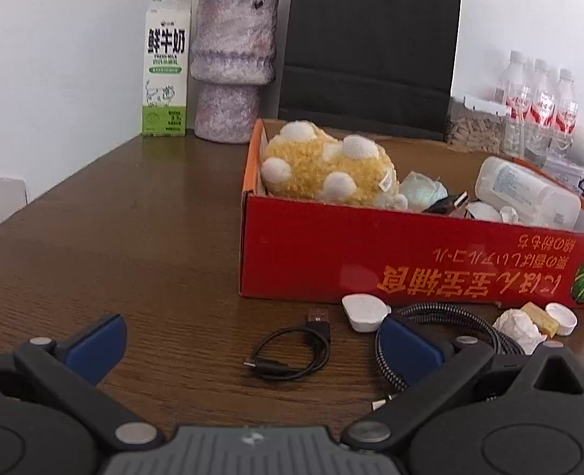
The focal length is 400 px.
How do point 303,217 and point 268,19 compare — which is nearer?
point 303,217

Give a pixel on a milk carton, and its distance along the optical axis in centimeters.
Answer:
(165,67), 55.5 centimeters

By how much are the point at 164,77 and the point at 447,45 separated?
43.3cm

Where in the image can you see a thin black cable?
(292, 350)

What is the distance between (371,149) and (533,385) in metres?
0.20

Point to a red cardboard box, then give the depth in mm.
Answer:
(412, 256), 237 mm

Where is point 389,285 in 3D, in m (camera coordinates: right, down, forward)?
(0.062, 0.031, 0.248)

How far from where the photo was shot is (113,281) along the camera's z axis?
24.8cm

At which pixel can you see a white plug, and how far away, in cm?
(362,312), 23.1 cm

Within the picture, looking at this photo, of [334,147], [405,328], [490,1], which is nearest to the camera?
[405,328]

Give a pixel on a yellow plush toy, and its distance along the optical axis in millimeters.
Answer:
[327, 168], 261 millimeters

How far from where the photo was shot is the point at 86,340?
10.3 cm

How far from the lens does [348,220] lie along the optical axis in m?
0.22

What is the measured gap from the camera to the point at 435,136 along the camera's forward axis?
0.56 m

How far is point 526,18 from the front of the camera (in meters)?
0.56

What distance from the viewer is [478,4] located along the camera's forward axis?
563 mm

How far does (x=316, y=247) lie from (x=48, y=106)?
72.6 centimetres

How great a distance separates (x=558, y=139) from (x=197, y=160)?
642 mm

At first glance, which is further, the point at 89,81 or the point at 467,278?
the point at 89,81

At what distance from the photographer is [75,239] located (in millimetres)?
286

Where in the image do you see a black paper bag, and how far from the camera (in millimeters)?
(370, 43), 518 millimeters

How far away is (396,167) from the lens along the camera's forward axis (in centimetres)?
44.4

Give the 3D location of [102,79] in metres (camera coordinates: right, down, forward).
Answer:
(-0.355, -0.299, 0.651)
